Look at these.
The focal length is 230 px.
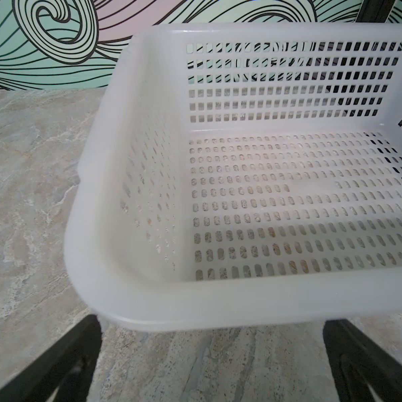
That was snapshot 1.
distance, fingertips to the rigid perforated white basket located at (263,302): 1.4 inches
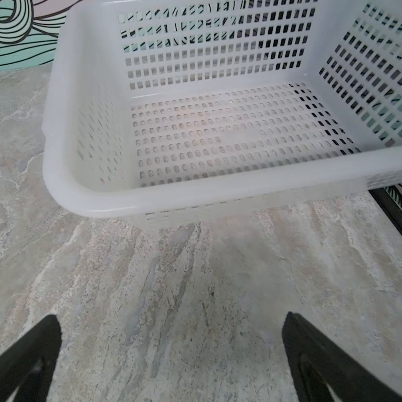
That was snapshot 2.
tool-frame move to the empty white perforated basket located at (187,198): right 0.4 inches, up 1.4 inches, forward 1.6 inches
